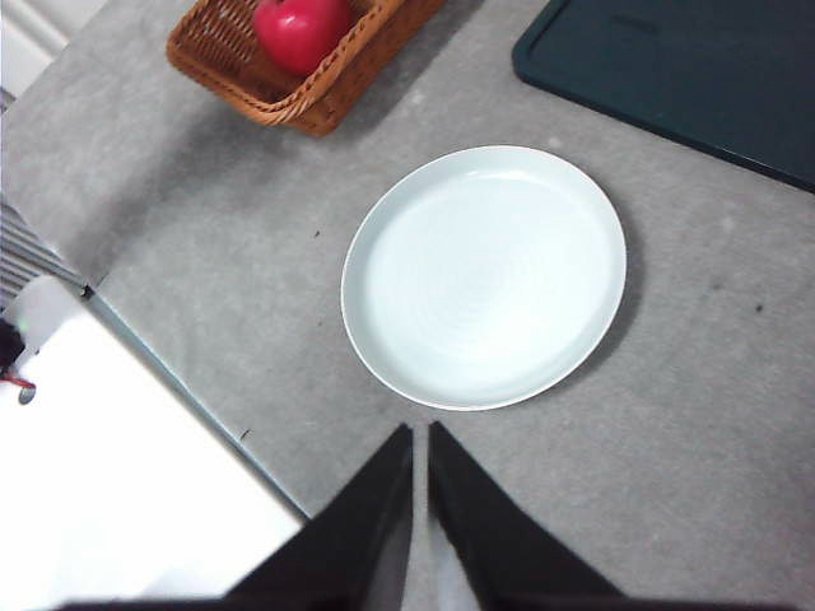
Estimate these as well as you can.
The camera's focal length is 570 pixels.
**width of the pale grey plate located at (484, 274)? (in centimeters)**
18.4 cm

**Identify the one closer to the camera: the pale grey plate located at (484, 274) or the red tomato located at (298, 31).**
the pale grey plate

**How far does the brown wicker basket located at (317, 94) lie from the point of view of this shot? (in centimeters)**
42.0 cm

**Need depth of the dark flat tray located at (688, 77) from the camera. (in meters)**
0.383 m

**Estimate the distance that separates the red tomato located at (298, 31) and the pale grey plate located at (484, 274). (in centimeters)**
25.2 cm

